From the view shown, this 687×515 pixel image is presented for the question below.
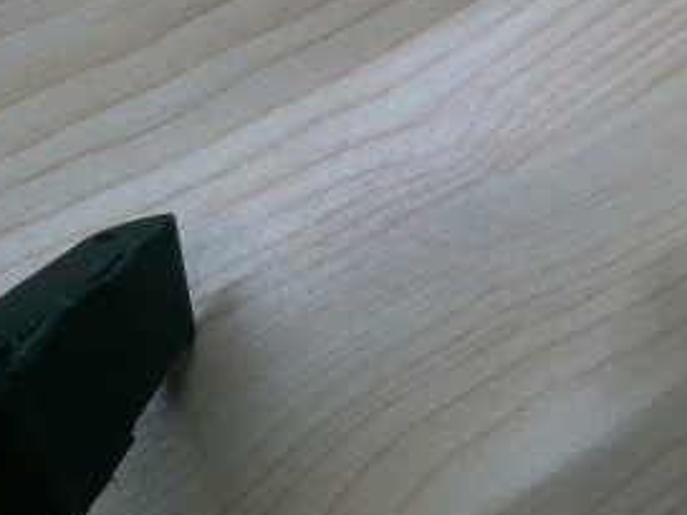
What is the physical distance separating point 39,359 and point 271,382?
0.044m

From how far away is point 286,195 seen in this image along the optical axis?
113 millimetres

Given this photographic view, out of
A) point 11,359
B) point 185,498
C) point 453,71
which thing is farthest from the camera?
point 453,71

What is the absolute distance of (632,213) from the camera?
0.104 metres

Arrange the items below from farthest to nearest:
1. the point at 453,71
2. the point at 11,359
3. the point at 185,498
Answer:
the point at 453,71
the point at 185,498
the point at 11,359

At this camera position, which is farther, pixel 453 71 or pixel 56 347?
pixel 453 71

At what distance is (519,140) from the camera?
112 millimetres

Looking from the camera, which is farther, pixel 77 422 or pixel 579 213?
pixel 579 213

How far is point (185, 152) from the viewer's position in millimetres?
119

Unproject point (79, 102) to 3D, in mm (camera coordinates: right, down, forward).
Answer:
(-56, -34, 126)

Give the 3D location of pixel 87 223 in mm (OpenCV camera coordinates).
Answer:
(-50, -7, 115)

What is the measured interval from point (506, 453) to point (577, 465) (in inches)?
0.48

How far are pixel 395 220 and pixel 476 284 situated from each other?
2.0 cm

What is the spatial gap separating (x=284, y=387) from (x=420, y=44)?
8.1 centimetres

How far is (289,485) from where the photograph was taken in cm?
9.3

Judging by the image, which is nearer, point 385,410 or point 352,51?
point 385,410

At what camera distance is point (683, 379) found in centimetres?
9.1

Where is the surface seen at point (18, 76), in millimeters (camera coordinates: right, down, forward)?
(-70, -40, 130)

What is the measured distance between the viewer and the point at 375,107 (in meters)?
0.118

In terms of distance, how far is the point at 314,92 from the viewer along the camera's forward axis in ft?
0.398

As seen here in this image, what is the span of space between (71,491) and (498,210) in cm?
8.2

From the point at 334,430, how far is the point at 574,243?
0.057 m

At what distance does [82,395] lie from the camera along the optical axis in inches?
2.71
